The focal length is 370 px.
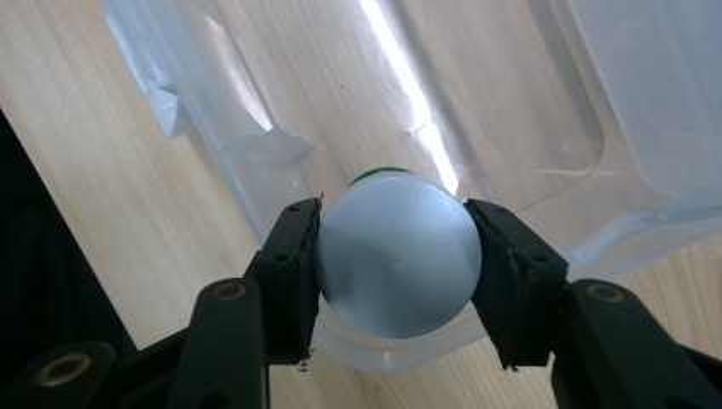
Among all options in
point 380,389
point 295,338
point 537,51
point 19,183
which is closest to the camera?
point 295,338

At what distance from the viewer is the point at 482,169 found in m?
0.23

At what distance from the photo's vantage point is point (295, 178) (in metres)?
0.23

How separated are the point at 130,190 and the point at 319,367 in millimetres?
166

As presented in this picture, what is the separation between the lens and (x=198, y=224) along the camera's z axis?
0.770ft

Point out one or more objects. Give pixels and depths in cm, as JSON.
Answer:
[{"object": "small bottle", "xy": [394, 253], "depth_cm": 8.4}]

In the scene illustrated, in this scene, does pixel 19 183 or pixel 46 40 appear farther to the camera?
pixel 19 183

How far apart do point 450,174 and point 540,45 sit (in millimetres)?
92

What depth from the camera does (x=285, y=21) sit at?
0.22 metres

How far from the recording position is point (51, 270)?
0.29 m

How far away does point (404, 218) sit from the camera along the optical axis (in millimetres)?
85

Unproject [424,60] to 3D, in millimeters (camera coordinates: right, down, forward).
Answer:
(38, -86, 220)

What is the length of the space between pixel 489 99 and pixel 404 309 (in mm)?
175

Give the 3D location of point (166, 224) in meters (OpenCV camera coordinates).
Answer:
(-0.124, 0.013, 0.235)

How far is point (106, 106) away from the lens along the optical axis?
22.9 cm

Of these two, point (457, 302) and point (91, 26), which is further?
point (91, 26)

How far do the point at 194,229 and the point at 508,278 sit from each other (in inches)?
8.23

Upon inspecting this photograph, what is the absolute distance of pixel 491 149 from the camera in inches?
8.84
